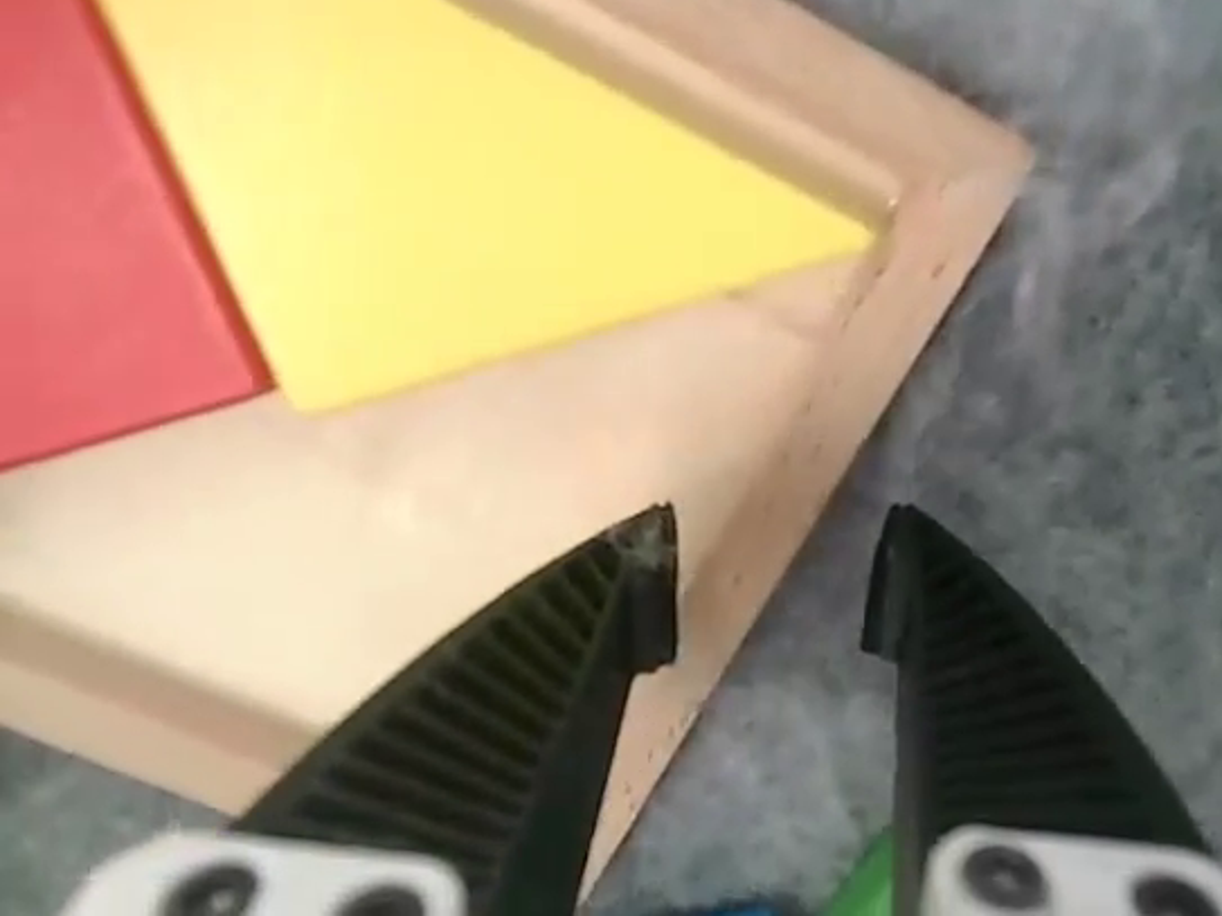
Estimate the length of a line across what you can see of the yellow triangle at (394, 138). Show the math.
Actual size ≈ 4.6 cm
Edges: (273, 372), (462, 10)
Size in pixels = √((462 - 273)² + (372 - 10)²) = 408 px
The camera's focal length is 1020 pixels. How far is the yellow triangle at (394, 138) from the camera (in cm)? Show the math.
Depth = focal length × actual size / size in pixels = 1020 × 4.6 / 408 = 11.5 cm
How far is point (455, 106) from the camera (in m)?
0.110
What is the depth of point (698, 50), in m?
0.109
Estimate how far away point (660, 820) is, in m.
0.147
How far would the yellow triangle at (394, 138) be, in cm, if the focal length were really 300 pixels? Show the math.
Depth = focal length × actual size / size in pixels = 300 × 4.6 / 408 = 3.4 cm
